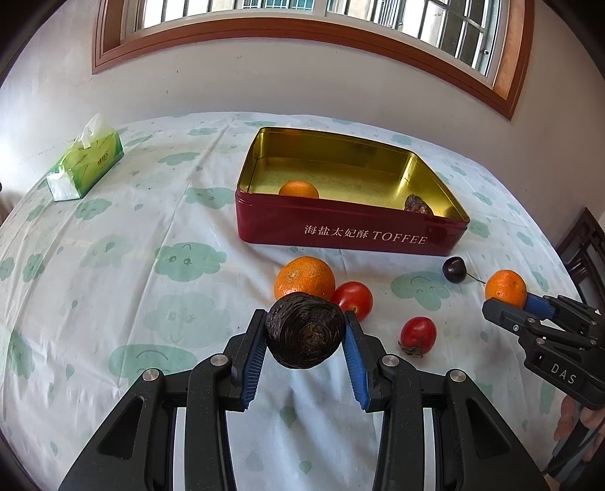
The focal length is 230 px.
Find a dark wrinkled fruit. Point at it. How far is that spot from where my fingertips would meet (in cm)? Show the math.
Where the fingertips would meet: at (303, 315), depth ~ 13.1 cm
Dark wrinkled fruit: at (303, 326), depth ~ 10.1 cm
Forward = object depth - fingertip depth = 10.1 - 13.1 = -3.0 cm
Right of the fingertips ~ 0.0 cm
Down from the fingertips ~ -0.3 cm
Straight-line distance = sqrt(forward**2 + right**2 + down**2) = sqrt((-3.0)**2 + 0.0**2 + (-0.3)**2) = 3.0 cm
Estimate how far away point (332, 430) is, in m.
0.111
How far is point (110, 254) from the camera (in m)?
0.170
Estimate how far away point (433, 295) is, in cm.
19.2
